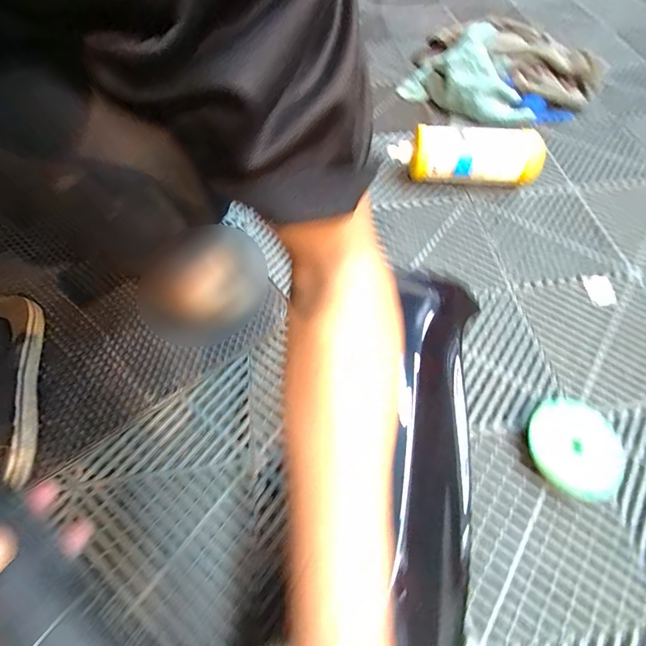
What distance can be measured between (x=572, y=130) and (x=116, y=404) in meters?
0.97

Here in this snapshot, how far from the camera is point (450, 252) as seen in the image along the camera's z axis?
0.58 metres

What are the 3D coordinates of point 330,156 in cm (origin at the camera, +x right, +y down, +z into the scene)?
(0.4, -8.2, 17.5)

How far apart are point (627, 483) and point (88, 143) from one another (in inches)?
22.75

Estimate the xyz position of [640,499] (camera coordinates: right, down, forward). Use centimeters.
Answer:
(35.9, 20.0, 40.1)

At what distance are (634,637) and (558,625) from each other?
7.3 centimetres

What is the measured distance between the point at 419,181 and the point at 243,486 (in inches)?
22.04

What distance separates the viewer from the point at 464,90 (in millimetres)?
700

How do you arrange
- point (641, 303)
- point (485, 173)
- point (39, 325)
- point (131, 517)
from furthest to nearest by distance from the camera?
point (485, 173) → point (641, 303) → point (39, 325) → point (131, 517)

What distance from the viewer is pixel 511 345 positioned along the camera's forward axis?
0.49 m

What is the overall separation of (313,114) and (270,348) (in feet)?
1.16

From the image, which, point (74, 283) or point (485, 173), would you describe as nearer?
point (74, 283)

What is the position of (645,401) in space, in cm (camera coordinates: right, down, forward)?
(41.1, 10.0, 45.3)

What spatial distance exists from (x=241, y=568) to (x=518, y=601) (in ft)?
0.91

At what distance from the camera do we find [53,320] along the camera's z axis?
19.42 inches

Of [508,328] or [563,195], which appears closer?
[508,328]

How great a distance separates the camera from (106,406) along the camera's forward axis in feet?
1.43

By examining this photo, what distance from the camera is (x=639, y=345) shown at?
0.49 m

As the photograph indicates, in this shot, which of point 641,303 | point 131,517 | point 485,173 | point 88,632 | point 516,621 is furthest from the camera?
point 485,173

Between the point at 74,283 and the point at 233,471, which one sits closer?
the point at 233,471

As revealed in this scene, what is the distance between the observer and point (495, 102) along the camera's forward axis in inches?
27.77

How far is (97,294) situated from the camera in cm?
51.5

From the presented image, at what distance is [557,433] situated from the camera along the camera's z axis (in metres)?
0.41
